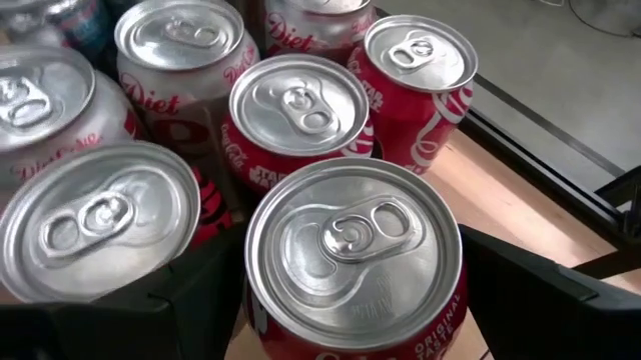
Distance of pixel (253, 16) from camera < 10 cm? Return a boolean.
false
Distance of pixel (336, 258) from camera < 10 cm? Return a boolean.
true
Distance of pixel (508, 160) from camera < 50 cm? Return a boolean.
true
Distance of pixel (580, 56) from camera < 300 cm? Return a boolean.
true
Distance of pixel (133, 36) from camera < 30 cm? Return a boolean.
true
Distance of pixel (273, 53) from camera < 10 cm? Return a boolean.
false
